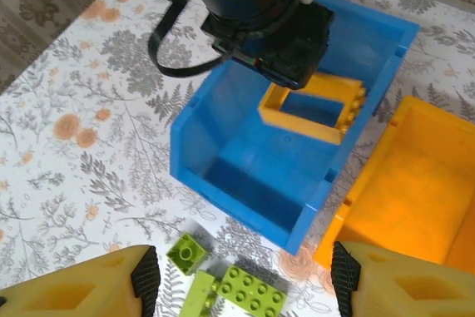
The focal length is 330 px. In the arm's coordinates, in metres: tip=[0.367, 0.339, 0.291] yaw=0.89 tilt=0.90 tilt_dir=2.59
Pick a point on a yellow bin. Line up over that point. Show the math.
Yellow bin: at (426, 197)
Spot straight below the gripper: (284, 281)
Gap right in the picture ≈ 0.156 m
Gap up in the picture ≈ 0.079 m
Picture right, in the arm's axes = (cos(yaw), sin(yaw)) = (cos(0.89), sin(0.89)) = (0.629, 0.777)
Picture up, in the arm's axes = (-sin(yaw), cos(yaw)) = (-0.777, 0.629)
Move = gap right × picture right + gap up × picture up = 0.156 × (0.629, 0.777) + 0.079 × (-0.777, 0.629) = (0.037, 0.171) m
Target = tip + move = (0.367, 0.339) + (0.037, 0.171) = (0.404, 0.510) m
Distance to move = √(0.037² + 0.171²) = 0.175 m
Already lined up (within 0.02 m)? 0.175 ≥ 0.02, so no
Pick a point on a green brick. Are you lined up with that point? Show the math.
Green brick: at (261, 300)
Spot straight below the gripper: (284, 281)
Gap right in the picture ≈ -0.022 m
Gap up in the picture ≈ -0.017 m
Picture right, in the arm's axes = (cos(yaw), sin(yaw)) = (cos(0.89), sin(0.89)) = (0.629, 0.777)
Picture up, in the arm's axes = (-sin(yaw), cos(yaw)) = (-0.777, 0.629)
Move = gap right × picture right + gap up × picture up = -0.022 × (0.629, 0.777) + (-0.017) × (-0.777, 0.629) = (-0.001, -0.028) m
Target = tip + move = (0.367, 0.339) + (-0.001, -0.028) = (0.366, 0.311) m
Distance to move = √((-0.001)² + (-0.028)²) = 0.028 m
Lined up (within 0.02 m)? 0.028 ≥ 0.02, so no
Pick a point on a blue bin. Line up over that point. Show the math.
Blue bin: at (269, 175)
Spot straight below the gripper: (284, 281)
Gap right in the picture ≈ -0.010 m
Gap up in the picture ≈ 0.114 m
Picture right, in the arm's axes = (cos(yaw), sin(yaw)) = (cos(0.89), sin(0.89)) = (0.629, 0.777)
Picture up, in the arm's axes = (-sin(yaw), cos(yaw)) = (-0.777, 0.629)
Move = gap right × picture right + gap up × picture up = -0.010 × (0.629, 0.777) + 0.114 × (-0.777, 0.629) = (-0.095, 0.064) m
Target = tip + move = (0.367, 0.339) + (-0.095, 0.064) = (0.272, 0.403) m
Distance to move = √((-0.095)² + 0.064²) = 0.115 m
Already lined up (within 0.02 m)? 0.115 ≥ 0.02, so no
